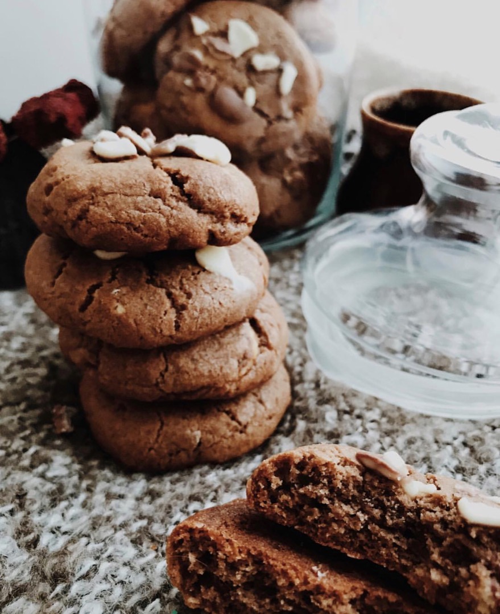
open gripper how much for the stack of cookies located at (x=161, y=297)?
6.6cm

What is the true length of the cookie top sprinkled with nuts located at (x=143, y=194), not its size in pixels?
6.5cm

What's the end-to-end length of the white chocolate chunk located at (x=194, y=148)?
2.3cm

Report the point-to-point distance between the brown ceramic cup located at (x=392, y=148) and the white chocolate chunk located at (x=194, y=148).
13.3cm

What distance is the stack of cookies located at (x=161, y=297) from the camera at?
28.2cm

